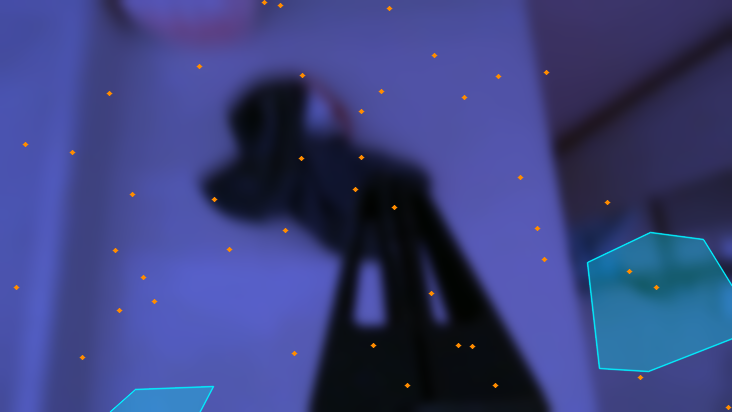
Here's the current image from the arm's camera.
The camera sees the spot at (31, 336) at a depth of 0.271 m.
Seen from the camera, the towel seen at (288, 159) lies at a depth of 0.323 m.
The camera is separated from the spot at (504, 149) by 0.394 m.
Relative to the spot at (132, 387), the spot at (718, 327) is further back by 0.851 m.
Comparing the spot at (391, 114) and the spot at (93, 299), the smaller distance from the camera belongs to the spot at (93, 299).
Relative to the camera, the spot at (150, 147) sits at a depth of 0.358 m.
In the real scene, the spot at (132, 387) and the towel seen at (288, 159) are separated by 0.197 m, point to point.
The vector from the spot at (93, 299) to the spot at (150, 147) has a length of 0.123 m.
